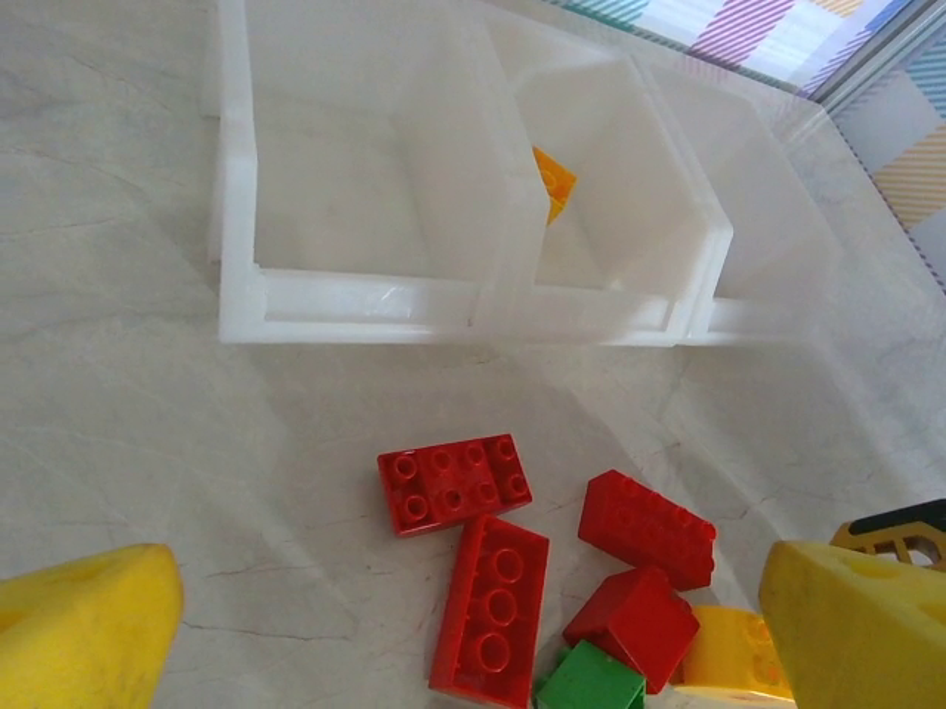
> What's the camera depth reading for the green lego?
approx. 22cm
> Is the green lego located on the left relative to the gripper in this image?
no
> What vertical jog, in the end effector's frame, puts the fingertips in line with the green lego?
down: 14cm
